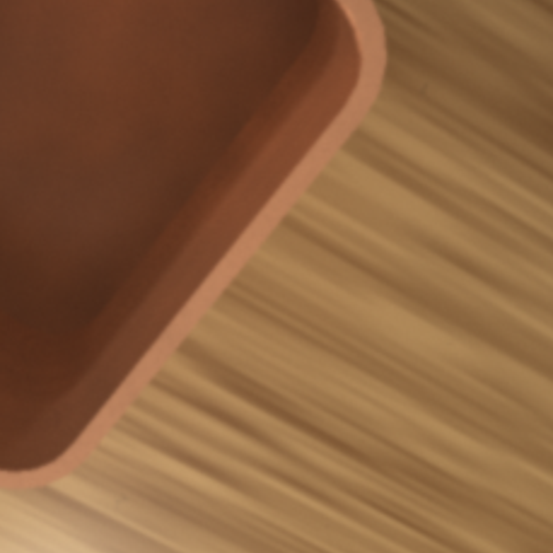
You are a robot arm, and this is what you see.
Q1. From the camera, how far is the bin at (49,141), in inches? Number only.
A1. 7.0

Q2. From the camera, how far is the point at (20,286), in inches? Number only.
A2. 7.4

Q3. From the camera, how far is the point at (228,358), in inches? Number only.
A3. 8.0

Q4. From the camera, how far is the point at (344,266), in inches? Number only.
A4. 7.7

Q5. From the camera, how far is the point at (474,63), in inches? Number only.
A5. 7.1

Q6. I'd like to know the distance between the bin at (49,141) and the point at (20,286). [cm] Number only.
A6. 3.1

